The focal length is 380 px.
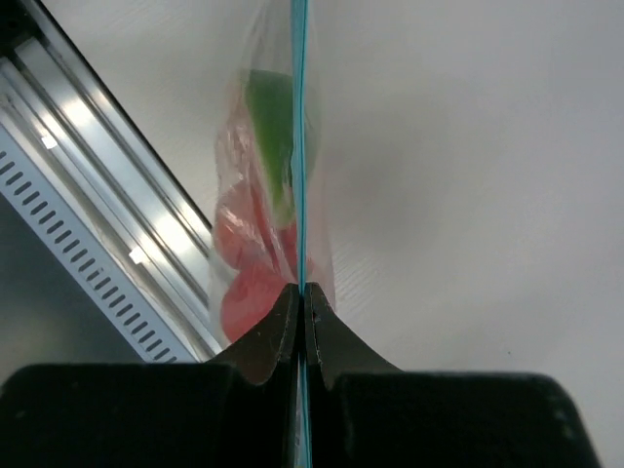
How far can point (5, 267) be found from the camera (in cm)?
34.8

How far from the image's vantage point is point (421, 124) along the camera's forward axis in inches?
14.71

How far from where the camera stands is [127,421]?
0.101 feet

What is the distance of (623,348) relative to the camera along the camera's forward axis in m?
0.420

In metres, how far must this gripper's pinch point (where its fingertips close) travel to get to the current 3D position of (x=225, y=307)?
0.237

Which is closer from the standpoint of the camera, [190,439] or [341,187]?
[190,439]

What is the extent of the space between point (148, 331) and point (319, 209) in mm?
202

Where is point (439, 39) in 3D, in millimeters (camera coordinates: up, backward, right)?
(192, -367, 124)

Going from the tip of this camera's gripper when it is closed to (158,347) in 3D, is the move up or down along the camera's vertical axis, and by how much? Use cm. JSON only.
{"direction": "down", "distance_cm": 8.6}

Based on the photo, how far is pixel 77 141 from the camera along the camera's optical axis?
343 millimetres

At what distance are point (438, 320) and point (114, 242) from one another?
0.328 metres

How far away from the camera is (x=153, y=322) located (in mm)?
364

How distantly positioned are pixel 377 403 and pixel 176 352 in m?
0.377

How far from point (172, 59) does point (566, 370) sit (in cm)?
51.6

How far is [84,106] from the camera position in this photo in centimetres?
34.0

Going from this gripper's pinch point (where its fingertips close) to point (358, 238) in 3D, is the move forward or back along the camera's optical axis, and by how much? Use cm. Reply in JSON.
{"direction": "forward", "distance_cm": 23.0}

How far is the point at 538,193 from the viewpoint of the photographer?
0.393m

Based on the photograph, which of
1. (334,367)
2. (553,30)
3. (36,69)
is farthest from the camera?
(553,30)

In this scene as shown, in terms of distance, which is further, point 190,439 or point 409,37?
point 409,37

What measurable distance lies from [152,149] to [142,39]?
0.321 feet

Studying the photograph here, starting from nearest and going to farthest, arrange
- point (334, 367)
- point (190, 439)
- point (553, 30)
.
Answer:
point (190, 439), point (334, 367), point (553, 30)

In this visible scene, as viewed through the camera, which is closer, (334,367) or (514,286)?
(334,367)

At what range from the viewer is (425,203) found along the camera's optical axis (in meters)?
0.382

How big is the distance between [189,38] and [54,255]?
0.773 ft

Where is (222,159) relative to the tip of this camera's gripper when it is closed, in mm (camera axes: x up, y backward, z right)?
(93, -208, -80)

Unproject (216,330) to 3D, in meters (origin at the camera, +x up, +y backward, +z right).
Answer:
(-0.090, -0.371, -0.092)

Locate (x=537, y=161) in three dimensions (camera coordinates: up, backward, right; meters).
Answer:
(0.078, -0.389, 0.232)
